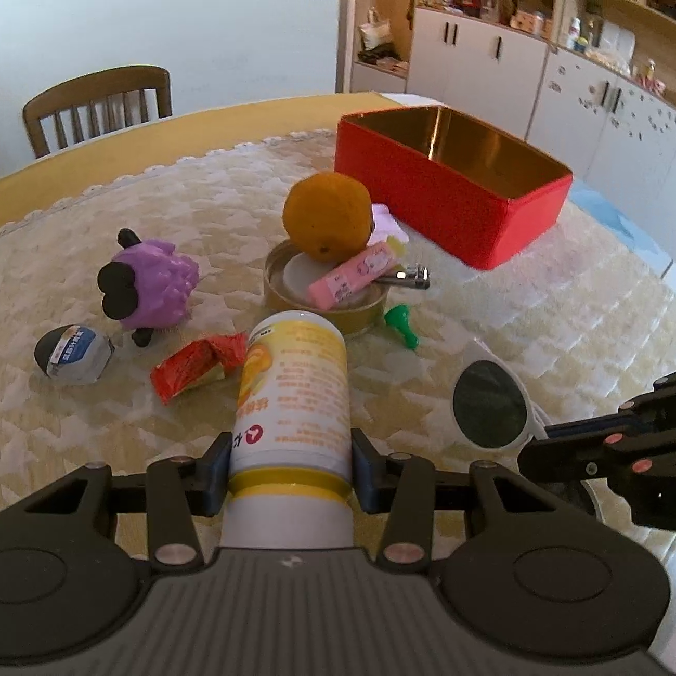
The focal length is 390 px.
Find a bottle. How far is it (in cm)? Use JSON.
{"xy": [294, 394], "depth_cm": 13.5}
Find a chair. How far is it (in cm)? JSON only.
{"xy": [90, 101], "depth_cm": 83.0}
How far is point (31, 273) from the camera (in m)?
0.264
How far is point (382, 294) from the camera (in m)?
0.213
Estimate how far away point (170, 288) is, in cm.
20.4
